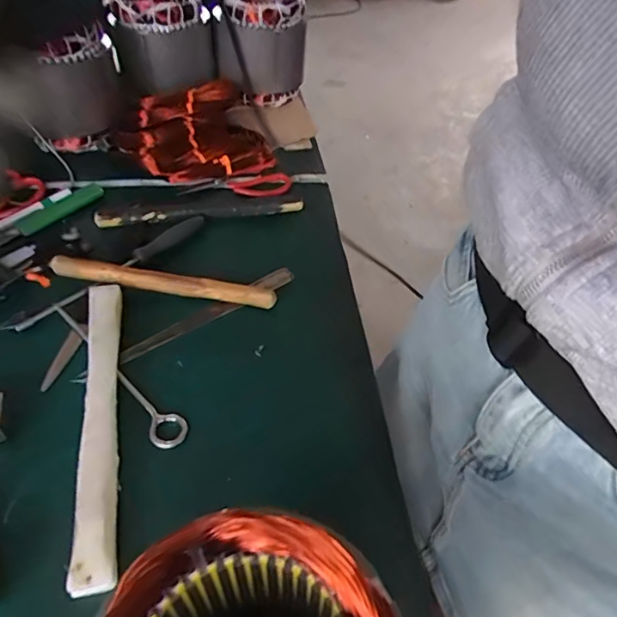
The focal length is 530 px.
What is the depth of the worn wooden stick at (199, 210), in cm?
69.2
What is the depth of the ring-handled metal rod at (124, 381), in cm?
52.8
